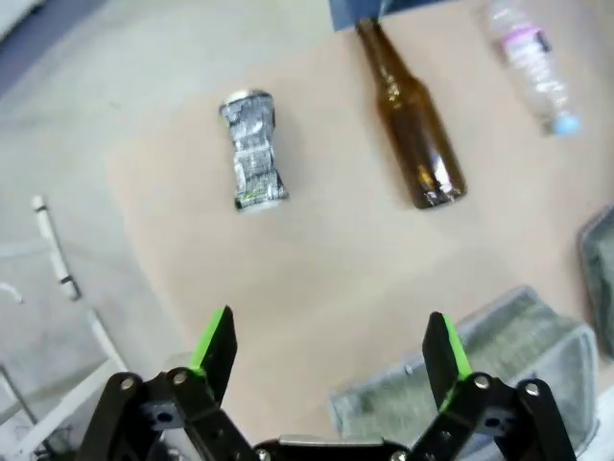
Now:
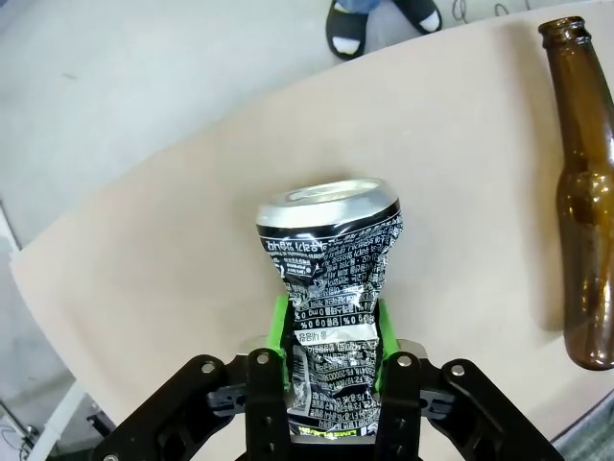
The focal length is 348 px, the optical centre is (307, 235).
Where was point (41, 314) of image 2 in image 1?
[118, 182]
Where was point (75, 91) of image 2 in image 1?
[122, 119]
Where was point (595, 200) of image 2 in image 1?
[388, 97]
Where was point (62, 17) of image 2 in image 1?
[113, 56]
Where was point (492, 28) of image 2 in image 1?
[341, 37]
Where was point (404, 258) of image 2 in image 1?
[299, 142]
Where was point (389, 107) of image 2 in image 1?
[290, 76]
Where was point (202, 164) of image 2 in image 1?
[212, 102]
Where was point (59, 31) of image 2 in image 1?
[110, 67]
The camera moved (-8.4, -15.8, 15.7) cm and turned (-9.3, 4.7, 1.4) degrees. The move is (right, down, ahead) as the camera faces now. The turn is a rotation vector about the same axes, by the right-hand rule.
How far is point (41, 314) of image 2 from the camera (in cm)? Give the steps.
In image 1: (118, 182)
Lens distortion: too large to triangulate
Estimated depth ≈ 16.3 cm
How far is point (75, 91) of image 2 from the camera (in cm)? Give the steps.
In image 1: (122, 119)
Lens distortion: too large to triangulate
Estimated depth ≈ 89.0 cm
